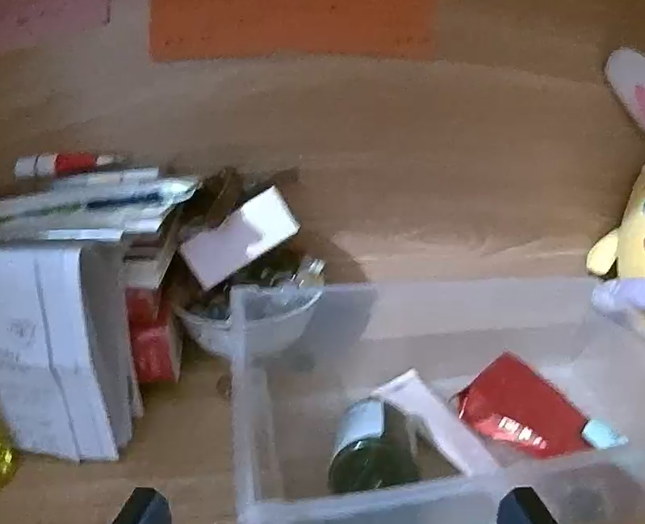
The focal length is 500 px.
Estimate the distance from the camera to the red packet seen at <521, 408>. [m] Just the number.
0.271

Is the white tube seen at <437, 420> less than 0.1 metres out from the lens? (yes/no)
no

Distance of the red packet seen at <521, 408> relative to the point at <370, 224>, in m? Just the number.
0.198

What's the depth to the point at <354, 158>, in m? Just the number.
0.386

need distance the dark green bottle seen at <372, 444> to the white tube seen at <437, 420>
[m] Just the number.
0.091

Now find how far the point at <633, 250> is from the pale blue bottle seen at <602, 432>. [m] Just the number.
0.200

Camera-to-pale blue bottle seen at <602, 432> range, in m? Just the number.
0.254

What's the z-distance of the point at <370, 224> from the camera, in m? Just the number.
0.409

